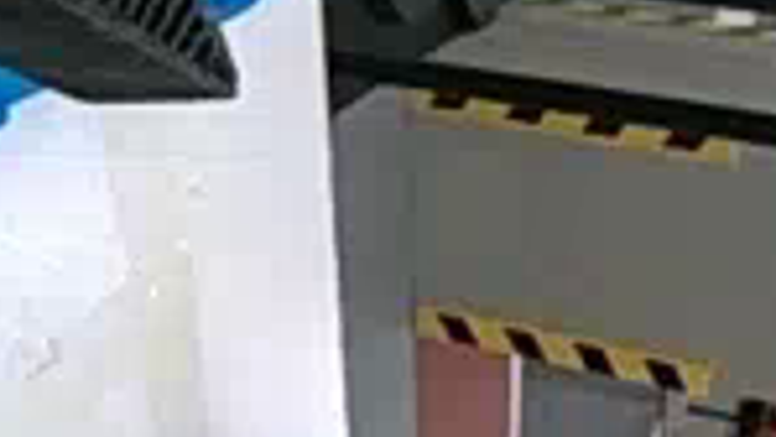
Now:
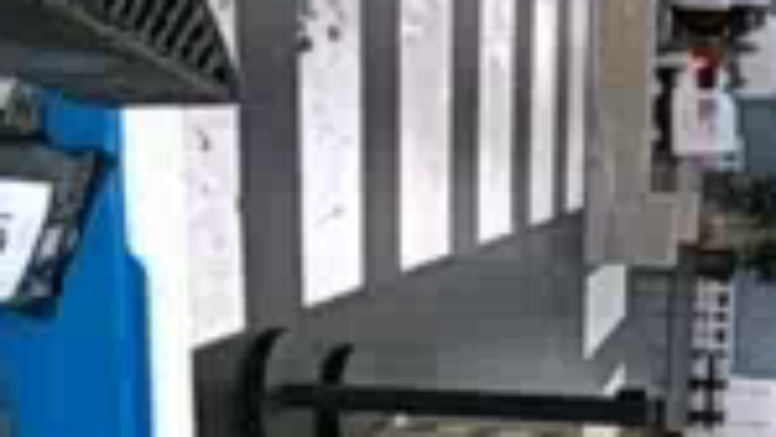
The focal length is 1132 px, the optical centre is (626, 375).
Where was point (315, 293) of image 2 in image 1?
out of view
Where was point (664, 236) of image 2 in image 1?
out of view
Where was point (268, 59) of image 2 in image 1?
out of view
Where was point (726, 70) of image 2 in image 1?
out of view
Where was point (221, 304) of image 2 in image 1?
out of view
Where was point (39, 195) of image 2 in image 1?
out of view
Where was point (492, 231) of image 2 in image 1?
out of view
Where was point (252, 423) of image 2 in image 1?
out of view
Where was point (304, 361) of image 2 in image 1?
out of view
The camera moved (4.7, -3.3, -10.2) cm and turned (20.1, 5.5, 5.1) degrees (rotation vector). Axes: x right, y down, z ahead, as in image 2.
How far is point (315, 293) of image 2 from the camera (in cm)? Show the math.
Same point in image 1: out of view, so can't triangulate
Depth by eye ≈ 286.9 cm
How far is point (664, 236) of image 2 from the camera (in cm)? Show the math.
Same point in image 1: out of view, so can't triangulate
Depth by eye ≈ 775.2 cm
